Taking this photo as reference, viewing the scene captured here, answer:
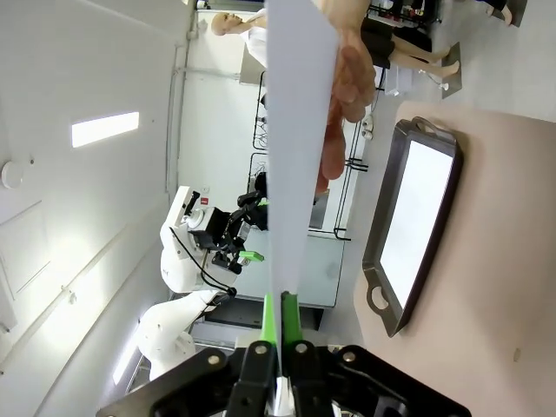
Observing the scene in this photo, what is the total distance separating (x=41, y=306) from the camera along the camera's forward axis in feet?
5.628

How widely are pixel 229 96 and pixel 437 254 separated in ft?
13.603

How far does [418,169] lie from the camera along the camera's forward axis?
0.579m

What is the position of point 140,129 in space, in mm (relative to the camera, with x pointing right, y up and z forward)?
(-1545, 980, 3142)

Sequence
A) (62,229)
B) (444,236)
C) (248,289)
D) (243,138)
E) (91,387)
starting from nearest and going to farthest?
1. (444,236)
2. (62,229)
3. (91,387)
4. (243,138)
5. (248,289)

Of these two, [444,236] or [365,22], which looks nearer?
[444,236]

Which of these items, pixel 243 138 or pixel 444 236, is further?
pixel 243 138

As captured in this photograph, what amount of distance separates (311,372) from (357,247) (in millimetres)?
4272

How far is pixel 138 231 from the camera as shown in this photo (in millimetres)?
3447

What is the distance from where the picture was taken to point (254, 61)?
12.910 feet

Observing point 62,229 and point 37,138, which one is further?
point 62,229

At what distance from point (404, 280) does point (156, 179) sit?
3.823 m

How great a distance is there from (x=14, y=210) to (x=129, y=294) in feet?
6.828

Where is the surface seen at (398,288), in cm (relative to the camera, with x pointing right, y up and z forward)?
(24.4, -14.5, 60.5)

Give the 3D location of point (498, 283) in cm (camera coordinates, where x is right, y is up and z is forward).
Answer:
(26.6, -7.9, 31.1)

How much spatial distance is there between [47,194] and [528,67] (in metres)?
2.973

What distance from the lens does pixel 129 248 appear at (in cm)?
322.4

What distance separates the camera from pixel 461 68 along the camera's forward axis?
1695mm

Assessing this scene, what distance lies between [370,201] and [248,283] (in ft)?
8.360

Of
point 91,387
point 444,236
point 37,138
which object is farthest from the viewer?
point 91,387

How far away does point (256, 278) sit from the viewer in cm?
522.9

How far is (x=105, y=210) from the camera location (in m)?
2.641

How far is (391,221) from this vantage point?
2.260 ft
